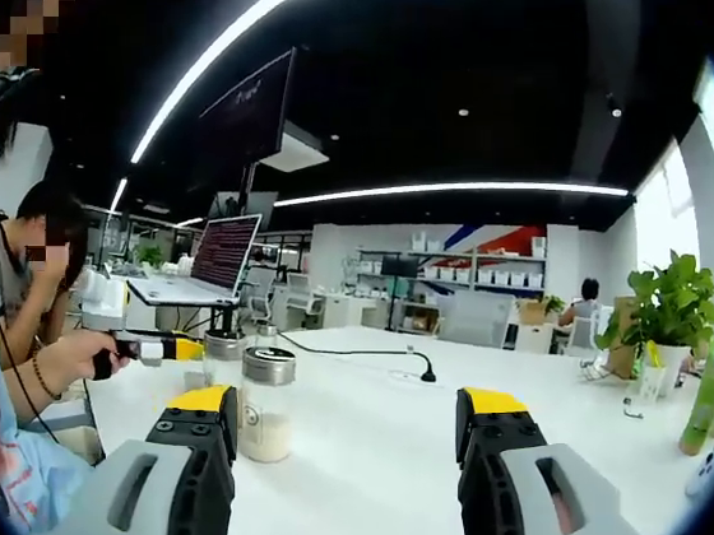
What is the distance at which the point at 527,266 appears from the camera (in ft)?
14.303

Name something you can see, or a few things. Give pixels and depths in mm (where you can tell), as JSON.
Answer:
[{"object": "black cable", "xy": [364, 353]}, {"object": "capped bottle", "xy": [223, 359], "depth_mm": 260}, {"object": "person", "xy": [32, 283]}, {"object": "laptop", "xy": [217, 264], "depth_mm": 744}, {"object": "green bottle", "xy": [708, 404]}, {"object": "potted plant", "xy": [670, 315]}]

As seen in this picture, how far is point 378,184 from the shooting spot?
4474 millimetres

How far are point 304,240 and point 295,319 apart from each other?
8.001 ft

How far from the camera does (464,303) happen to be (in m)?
1.574

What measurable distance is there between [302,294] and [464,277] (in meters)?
3.113

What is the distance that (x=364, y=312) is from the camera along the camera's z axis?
418.1 cm

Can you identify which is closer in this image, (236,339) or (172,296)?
(236,339)

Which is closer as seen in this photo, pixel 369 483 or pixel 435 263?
pixel 369 483

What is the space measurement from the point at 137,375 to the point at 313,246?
5.648m

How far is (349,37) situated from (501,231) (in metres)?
4.534

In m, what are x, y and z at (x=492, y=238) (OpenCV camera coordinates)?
(2.728, -0.576, 4.888)

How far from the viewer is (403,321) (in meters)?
5.403

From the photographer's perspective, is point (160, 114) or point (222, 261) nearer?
point (222, 261)

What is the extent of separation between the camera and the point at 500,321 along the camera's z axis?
1.356 m

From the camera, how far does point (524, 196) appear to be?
4.060 metres

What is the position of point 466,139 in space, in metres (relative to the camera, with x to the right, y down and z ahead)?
(1.332, -1.551, 2.804)

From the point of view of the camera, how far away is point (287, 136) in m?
2.759
